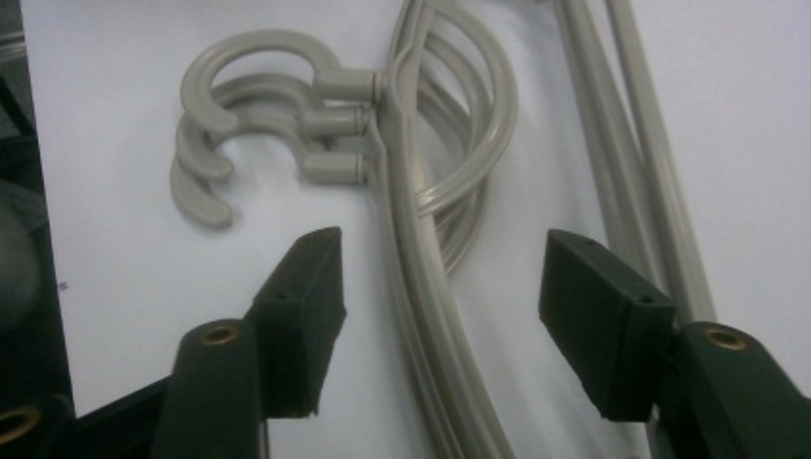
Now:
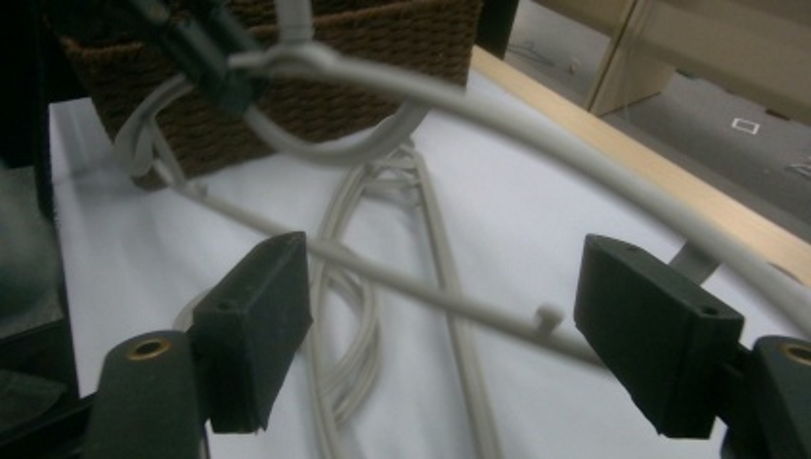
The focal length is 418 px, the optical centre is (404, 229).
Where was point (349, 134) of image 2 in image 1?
out of view
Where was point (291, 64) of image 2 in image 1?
moved
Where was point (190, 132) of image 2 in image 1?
out of view
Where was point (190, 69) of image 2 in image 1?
moved
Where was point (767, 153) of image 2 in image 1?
out of view
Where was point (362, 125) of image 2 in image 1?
out of view
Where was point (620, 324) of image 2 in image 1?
on the gripper
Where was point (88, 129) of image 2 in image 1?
out of view
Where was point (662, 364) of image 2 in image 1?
on the gripper
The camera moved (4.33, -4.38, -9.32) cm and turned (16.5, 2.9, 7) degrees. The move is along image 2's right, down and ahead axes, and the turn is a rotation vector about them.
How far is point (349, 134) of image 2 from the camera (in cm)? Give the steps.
In image 1: out of view, so can't triangulate
Depth ≈ 44.6 cm
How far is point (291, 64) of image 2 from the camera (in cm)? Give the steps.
In image 1: it moved, so can't triangulate
Depth ≈ 18.4 cm
